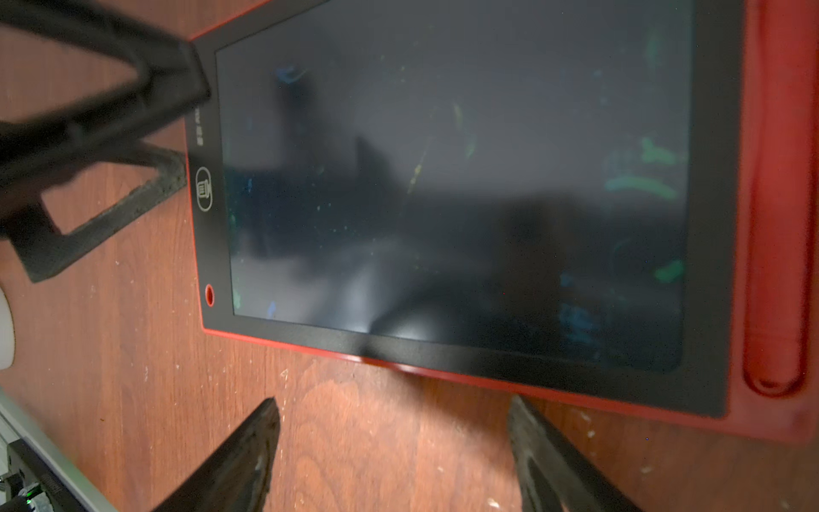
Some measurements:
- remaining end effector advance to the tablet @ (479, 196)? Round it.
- 1 in
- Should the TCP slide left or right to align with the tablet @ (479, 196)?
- Right
